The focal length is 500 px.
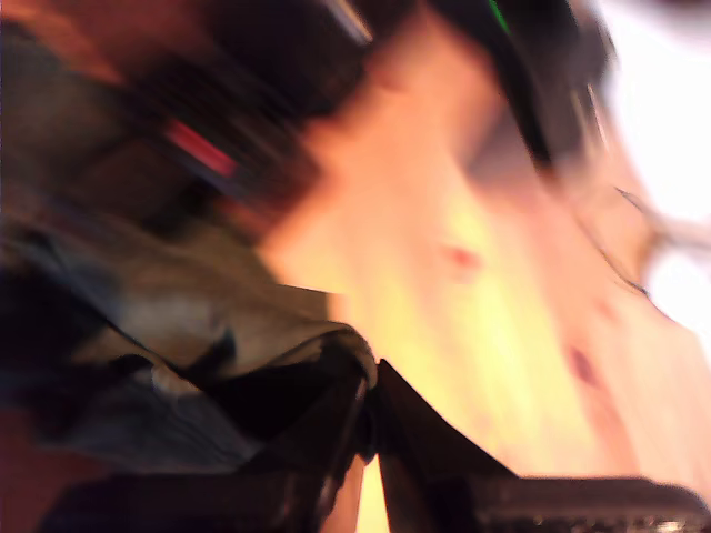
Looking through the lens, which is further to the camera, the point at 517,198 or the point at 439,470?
the point at 517,198

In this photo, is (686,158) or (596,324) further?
(686,158)

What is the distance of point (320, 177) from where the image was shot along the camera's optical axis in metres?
0.339

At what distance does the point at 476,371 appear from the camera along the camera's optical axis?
36.6cm

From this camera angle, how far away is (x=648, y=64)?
55.3 centimetres

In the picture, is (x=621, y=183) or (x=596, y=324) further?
(x=621, y=183)

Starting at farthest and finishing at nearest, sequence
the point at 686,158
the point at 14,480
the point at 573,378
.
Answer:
the point at 686,158, the point at 573,378, the point at 14,480

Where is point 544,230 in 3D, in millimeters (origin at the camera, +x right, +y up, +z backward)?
(166, 33, -461)

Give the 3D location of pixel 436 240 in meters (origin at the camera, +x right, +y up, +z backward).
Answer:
(0.056, 0.020, -0.382)

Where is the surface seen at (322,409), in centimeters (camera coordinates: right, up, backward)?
(-0.8, -2.8, -10.0)

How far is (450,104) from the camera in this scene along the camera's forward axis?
17.22 inches

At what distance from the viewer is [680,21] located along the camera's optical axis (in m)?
0.522

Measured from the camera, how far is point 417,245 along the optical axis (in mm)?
369

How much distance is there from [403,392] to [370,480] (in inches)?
8.29

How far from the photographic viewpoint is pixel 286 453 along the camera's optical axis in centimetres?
8.4

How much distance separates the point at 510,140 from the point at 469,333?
202 millimetres

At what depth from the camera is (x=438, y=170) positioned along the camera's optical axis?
40.5 cm

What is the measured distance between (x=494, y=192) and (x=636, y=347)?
0.211m

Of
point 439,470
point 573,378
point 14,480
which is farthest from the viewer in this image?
point 573,378

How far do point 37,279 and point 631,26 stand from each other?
2.026ft

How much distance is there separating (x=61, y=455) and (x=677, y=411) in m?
0.519

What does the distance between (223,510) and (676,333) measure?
59.3 centimetres

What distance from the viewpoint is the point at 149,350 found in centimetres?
23.3
